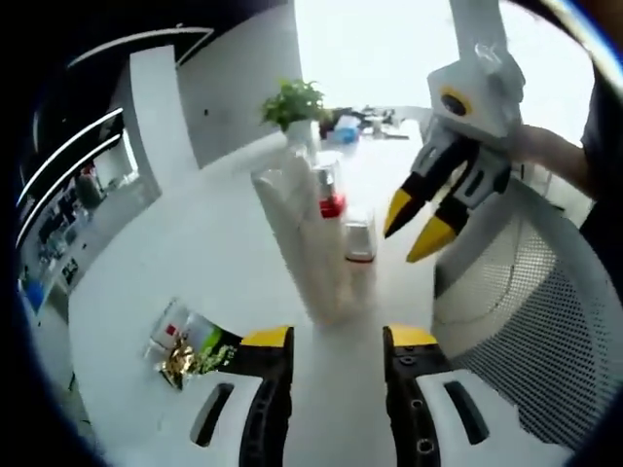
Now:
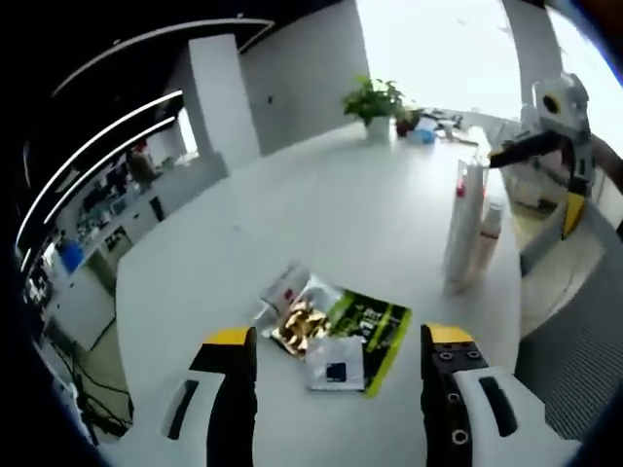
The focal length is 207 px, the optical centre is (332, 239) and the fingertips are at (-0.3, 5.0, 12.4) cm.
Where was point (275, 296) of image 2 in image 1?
[159, 333]
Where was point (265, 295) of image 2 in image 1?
[151, 332]
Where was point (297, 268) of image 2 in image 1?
[177, 302]
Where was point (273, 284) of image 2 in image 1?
[158, 320]
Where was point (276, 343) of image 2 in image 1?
[164, 377]
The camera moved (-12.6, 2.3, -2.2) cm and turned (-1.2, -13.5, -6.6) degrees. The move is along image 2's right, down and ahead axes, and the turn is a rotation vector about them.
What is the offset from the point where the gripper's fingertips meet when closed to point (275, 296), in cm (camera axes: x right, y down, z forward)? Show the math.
Match in image 1: (159, 333)
Lens distortion: too large to triangulate
Estimated depth ≈ 26.1 cm
Right of the camera ≈ -7.5 cm
Down from the camera ≈ 7.6 cm
Offset = (right, down, depth) - fingertips = (-7.5, 7.6, 26.1) - (-0.3, 5.0, 12.4) = (-7.2, 2.6, 13.7) cm
Between the fingers? no
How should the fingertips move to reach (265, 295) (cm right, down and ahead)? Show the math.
Match in image 1: (151, 332)
Lens distortion: too large to triangulate
Estimated depth ≈ 26.7 cm
Right of the camera ≈ -9.2 cm
Down from the camera ≈ 7.6 cm
Offset = (right, down, depth) - fingertips = (-9.2, 7.6, 26.7) - (-0.3, 5.0, 12.4) = (-8.9, 2.6, 14.3) cm
Between the fingers? no
